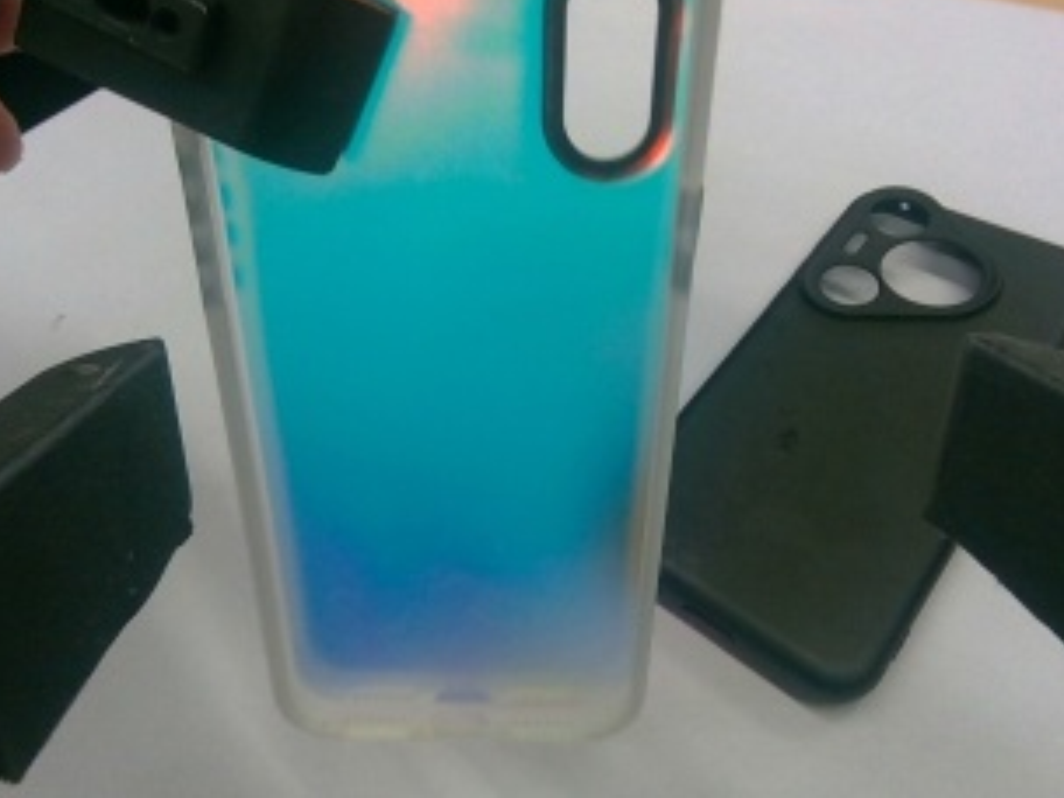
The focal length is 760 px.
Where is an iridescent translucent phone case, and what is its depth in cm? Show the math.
Pixel: (449, 281)
Endpoints: (215, 348), (677, 348)
Span in the image = 677 - 215 = 462 px
True span ~ 7.2 cm
Distance = focal length * true span / span in the image = 760 * 7.2 / 462 = 11.8 cm
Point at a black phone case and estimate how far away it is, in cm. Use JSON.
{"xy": [806, 554], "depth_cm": 18.9}
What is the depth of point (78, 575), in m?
0.069
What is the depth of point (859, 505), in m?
0.194
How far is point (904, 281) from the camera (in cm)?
24.2
